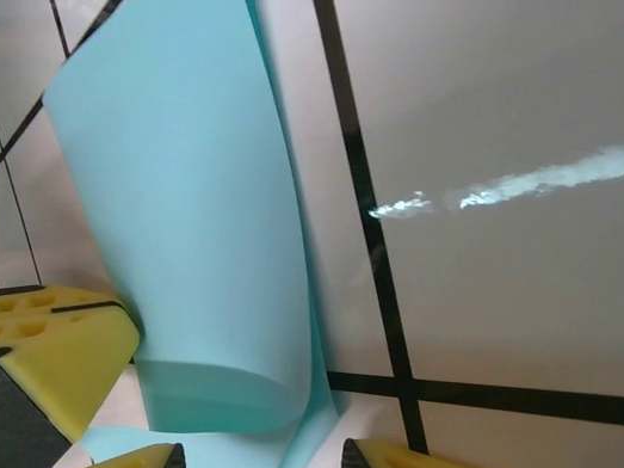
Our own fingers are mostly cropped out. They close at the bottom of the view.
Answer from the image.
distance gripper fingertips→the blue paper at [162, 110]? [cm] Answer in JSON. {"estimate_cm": 8.7}
